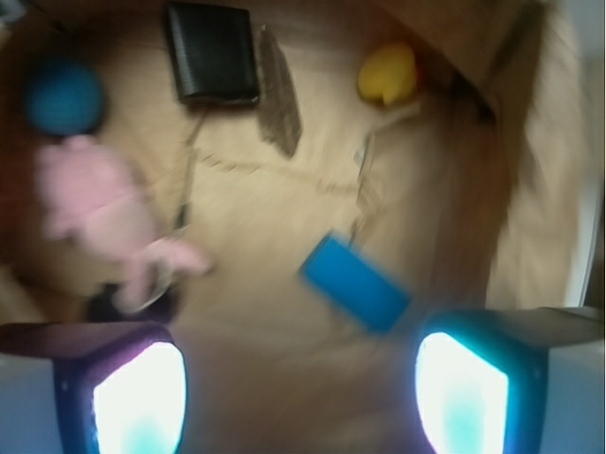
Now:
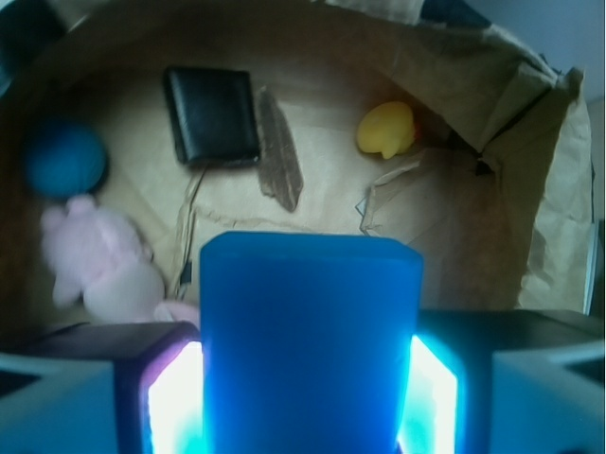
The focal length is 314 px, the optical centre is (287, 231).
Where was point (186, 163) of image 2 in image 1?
[184, 101]
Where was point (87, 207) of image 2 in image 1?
[84, 145]
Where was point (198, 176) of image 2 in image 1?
[197, 119]
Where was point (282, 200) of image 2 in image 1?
[281, 144]
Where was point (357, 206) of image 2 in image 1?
[356, 155]
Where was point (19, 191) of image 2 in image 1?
[19, 129]
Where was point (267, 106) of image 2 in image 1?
[267, 45]
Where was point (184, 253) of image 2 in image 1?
[181, 195]
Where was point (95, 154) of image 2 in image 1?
[94, 92]
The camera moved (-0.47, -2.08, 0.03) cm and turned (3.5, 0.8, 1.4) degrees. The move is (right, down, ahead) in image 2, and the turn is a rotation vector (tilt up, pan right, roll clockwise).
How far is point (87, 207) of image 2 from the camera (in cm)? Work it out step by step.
Same point in image 1: (84, 145)
Lens distortion: too large to triangulate
Depth ≈ 15.7 cm
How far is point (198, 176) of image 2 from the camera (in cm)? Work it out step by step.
Same point in image 1: (197, 119)
Lens distortion: small
Without the rotation = (197, 119) rotated by (-3.5, -0.8, -1.4) degrees = (192, 142)
Shift in y = 142 − 176 = -34 px
Pixels from centre = 142 − 231 = -89 px
Depth = (focal length × move down − pixels from centre × move ahead) / shift = (314 × (-2.08) − (-89) × 0.03) / (-34) = (-653.12 − (-2.67)) / (-34) = -650.45 / (-34) = 19.1 cm
